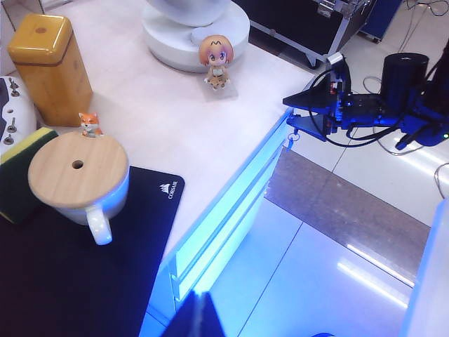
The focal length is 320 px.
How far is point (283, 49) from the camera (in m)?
1.914
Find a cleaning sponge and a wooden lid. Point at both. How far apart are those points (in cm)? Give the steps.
Cleaning sponge: pixel (22, 175), depth: about 37.3 cm
Wooden lid: pixel (78, 168), depth: about 36.4 cm
Gap in the image plane: about 7.0 cm
Depth gap = 37.3 - 36.4 = 0.9 cm
Straight-line distance = sqrt(gap in the image plane^2 + depth gap^2) = sqrt(7.0^2 + 0.9^2) = 7.1 cm
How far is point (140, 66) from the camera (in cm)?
59.0
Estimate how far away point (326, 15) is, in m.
1.555
